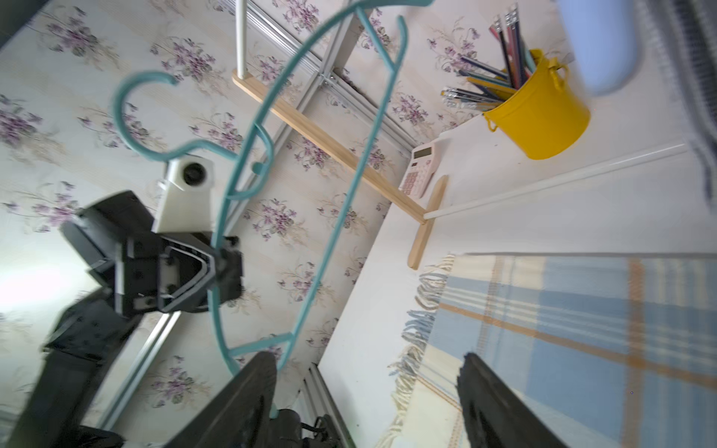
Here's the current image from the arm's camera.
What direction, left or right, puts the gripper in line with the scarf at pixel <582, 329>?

right

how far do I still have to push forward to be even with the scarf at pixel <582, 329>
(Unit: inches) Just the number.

4.2

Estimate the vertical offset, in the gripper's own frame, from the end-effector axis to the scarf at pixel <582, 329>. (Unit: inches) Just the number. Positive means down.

3.9

